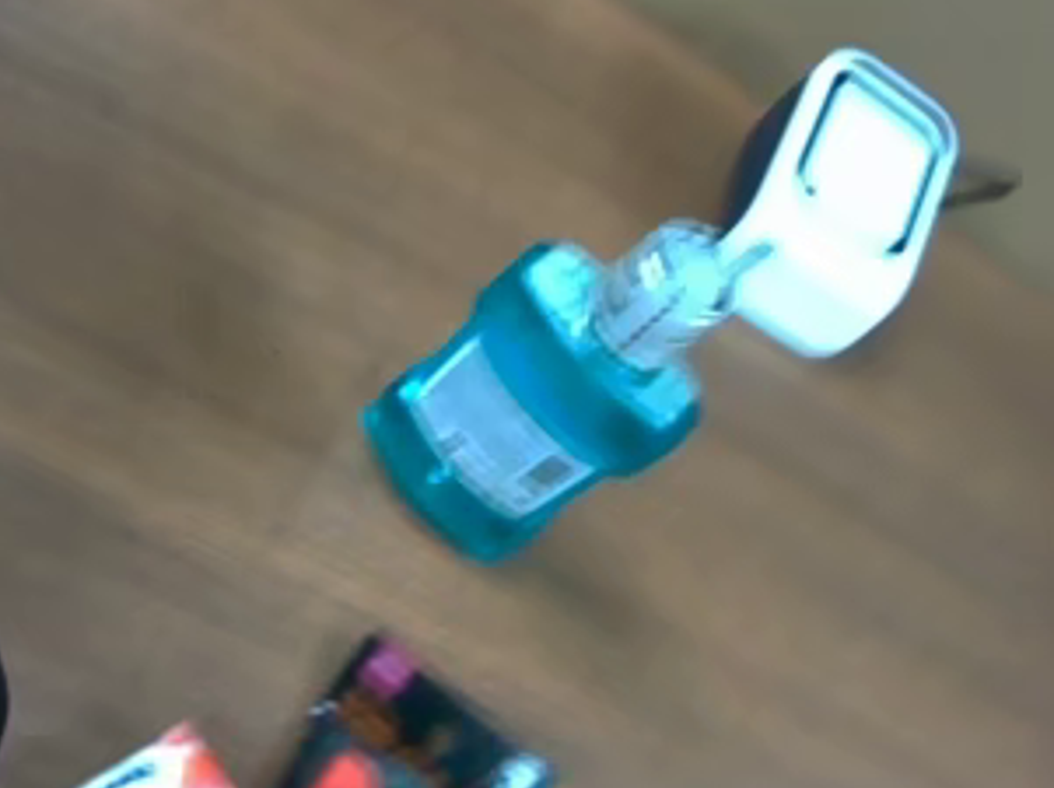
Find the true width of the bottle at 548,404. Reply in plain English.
The physical width of the bottle at 548,404 comes out to 76 mm.

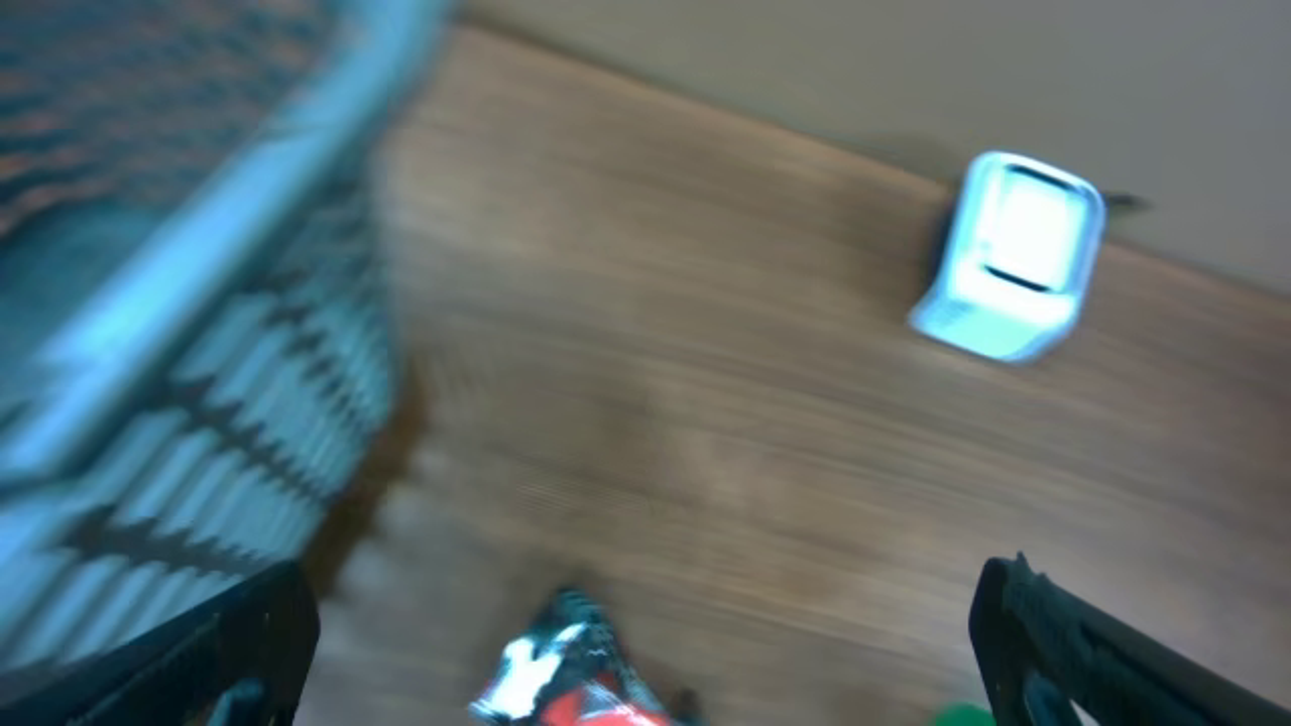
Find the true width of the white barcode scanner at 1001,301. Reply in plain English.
The physical width of the white barcode scanner at 1001,301 comes out to 98 mm.

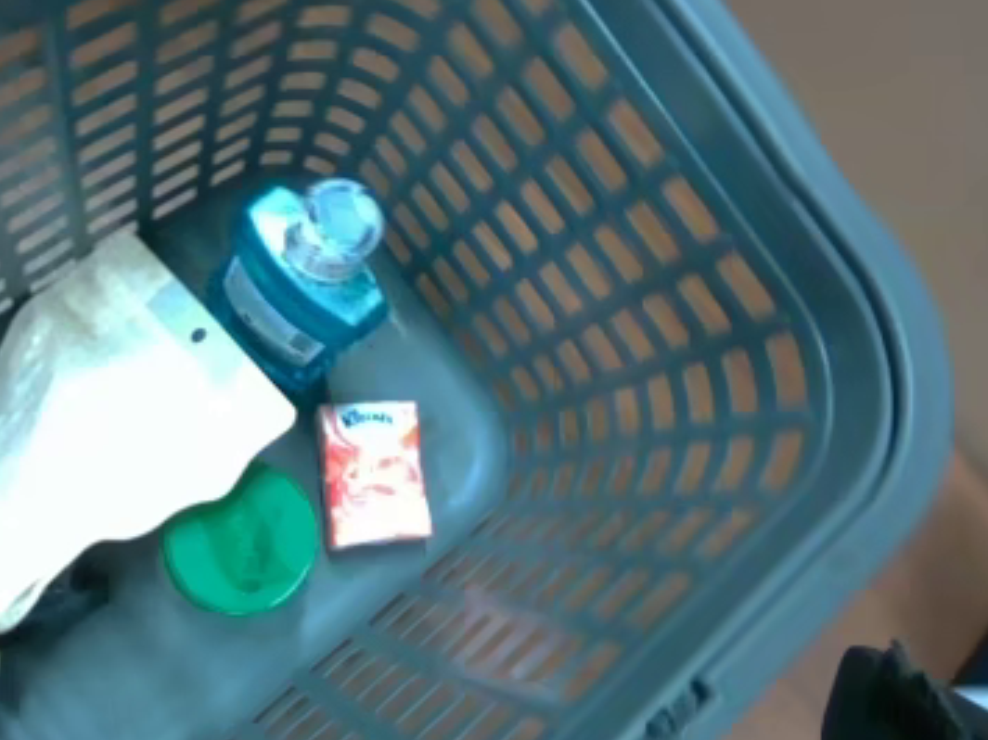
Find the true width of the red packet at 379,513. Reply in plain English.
The physical width of the red packet at 379,513 comes out to 52 mm.

